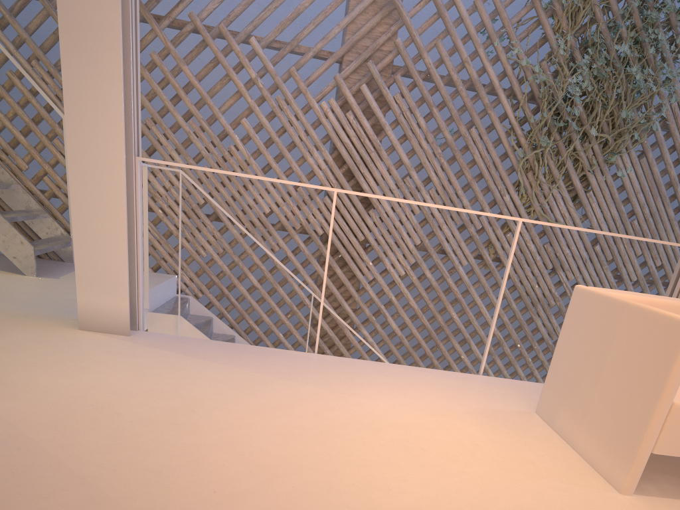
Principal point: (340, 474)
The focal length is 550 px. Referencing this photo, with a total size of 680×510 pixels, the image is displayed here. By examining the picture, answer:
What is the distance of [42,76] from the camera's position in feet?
7.96

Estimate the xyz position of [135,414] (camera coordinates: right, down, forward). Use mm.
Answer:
(-423, -126, 1131)

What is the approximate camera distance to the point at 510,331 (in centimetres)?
328

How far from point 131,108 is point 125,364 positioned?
70cm

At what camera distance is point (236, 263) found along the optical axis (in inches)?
114

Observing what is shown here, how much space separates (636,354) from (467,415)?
431 millimetres

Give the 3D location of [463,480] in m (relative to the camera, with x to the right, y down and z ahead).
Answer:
(0.24, 0.01, 1.06)

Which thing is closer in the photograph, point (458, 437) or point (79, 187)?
point (458, 437)

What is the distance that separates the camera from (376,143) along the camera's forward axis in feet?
8.96

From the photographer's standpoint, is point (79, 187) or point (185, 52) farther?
point (185, 52)

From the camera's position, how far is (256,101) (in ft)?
8.63

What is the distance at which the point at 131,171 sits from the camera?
1.54m

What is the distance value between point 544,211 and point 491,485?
257 centimetres

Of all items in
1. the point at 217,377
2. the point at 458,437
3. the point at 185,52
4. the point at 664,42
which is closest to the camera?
the point at 458,437

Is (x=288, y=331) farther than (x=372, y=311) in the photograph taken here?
No

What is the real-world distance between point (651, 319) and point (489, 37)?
2.43 metres

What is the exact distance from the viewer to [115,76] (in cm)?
138

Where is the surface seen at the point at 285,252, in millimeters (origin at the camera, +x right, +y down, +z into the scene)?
(-287, -1179, 2901)

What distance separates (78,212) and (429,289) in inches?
82.2

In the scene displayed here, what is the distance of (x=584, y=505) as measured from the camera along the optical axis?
1.04m

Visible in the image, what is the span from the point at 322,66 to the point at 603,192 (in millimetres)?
1627

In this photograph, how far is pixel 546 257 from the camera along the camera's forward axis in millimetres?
3111

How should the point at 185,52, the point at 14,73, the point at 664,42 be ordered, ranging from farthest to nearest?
the point at 185,52 → the point at 664,42 → the point at 14,73
